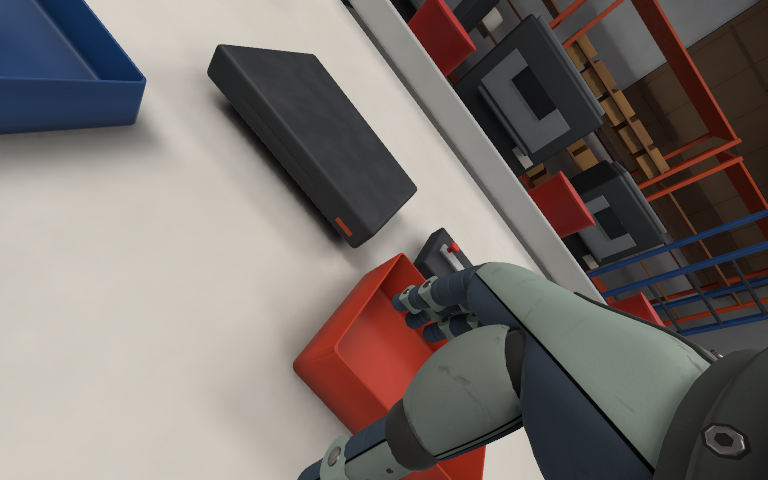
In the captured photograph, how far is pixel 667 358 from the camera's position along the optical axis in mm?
51

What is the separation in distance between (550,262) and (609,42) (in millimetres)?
6240

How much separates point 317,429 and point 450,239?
0.401 m

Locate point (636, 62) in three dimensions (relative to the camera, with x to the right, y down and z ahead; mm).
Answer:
(4367, -3070, 5034)

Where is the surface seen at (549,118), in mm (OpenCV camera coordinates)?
(2258, -1658, 3971)

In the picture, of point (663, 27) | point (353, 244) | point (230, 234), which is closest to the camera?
point (230, 234)

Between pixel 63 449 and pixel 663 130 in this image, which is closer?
pixel 63 449

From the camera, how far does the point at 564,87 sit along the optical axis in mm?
3772

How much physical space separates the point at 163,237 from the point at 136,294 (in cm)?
5.9

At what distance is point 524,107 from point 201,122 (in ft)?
15.019

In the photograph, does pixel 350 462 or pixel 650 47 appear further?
pixel 650 47

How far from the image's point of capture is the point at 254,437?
0.254 metres

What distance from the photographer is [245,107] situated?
36.9 centimetres

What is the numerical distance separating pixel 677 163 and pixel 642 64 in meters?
1.894

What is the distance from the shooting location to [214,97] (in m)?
0.401

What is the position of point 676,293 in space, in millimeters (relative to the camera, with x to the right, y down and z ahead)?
(5789, 1059, 5761)

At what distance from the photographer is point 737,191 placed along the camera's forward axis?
472.7 cm

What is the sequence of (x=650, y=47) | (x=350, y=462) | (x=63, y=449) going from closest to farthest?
(x=350, y=462)
(x=63, y=449)
(x=650, y=47)

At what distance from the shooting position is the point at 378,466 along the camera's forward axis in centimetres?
8.4

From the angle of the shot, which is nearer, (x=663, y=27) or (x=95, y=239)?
(x=95, y=239)

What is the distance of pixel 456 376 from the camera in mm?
73

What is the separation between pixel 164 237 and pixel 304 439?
236 millimetres

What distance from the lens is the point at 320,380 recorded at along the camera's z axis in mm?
287
